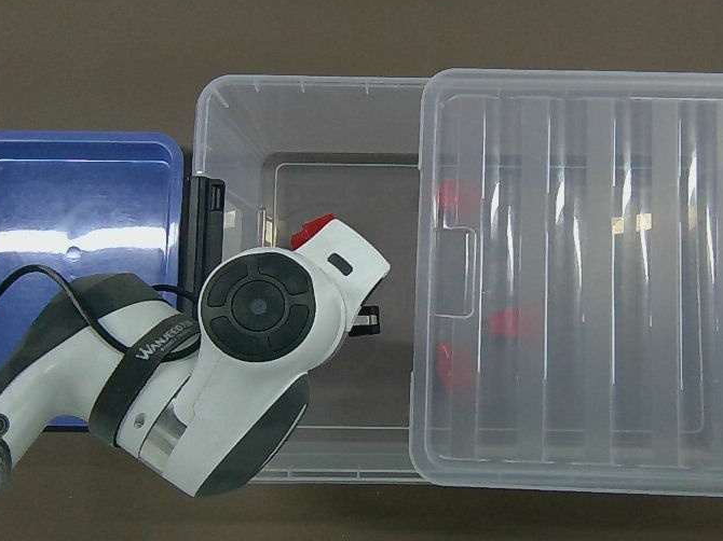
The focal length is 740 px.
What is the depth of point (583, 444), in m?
0.659
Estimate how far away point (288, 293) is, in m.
0.445
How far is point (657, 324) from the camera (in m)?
0.678
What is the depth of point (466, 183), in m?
0.696
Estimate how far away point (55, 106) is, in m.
0.882
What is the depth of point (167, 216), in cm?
84.9
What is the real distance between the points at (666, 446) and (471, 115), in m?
0.354
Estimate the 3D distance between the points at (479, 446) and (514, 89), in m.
0.336
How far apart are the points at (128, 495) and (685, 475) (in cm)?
59.4
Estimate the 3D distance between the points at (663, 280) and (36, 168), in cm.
71.7
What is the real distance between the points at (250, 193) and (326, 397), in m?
0.256
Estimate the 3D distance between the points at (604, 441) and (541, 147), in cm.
27.8
